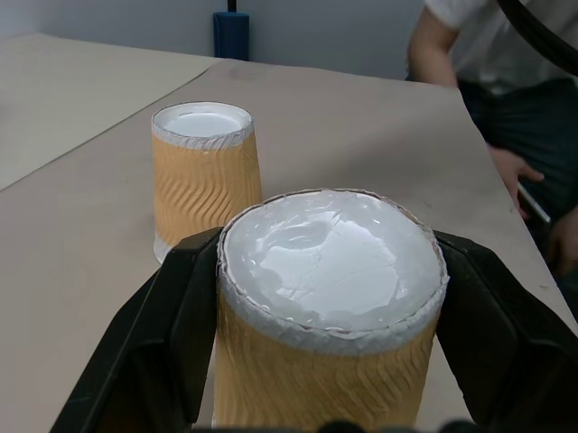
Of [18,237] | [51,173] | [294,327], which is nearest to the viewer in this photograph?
[294,327]

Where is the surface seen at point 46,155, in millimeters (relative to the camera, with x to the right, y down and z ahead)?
(-209, -54, 306)

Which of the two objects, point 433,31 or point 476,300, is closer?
point 476,300

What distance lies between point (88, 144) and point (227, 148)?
0.735 ft

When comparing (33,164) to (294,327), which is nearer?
(294,327)

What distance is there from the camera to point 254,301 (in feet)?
0.235

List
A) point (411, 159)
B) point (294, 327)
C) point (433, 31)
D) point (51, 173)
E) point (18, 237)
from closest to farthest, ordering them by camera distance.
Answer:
point (294, 327) → point (18, 237) → point (51, 173) → point (411, 159) → point (433, 31)

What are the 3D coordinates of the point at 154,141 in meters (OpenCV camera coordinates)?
(-0.066, -0.038, 0.176)

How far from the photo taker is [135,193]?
268mm

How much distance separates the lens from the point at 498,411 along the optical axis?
6.5 centimetres

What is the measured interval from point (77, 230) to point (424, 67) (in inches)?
26.78

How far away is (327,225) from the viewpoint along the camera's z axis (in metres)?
0.093

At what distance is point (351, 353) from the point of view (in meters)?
0.067

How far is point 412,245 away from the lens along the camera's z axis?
0.278 feet

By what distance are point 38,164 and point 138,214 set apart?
0.120 metres

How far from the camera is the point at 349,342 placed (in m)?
0.066

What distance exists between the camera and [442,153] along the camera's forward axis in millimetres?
361

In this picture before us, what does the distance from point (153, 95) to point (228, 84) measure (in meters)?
0.110

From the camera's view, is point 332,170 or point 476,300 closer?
point 476,300

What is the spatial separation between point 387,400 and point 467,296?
0.091 ft

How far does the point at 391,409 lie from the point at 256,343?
33 millimetres

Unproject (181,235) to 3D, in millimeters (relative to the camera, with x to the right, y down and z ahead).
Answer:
(-56, 10, 189)

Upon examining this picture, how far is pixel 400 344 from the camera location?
69 millimetres
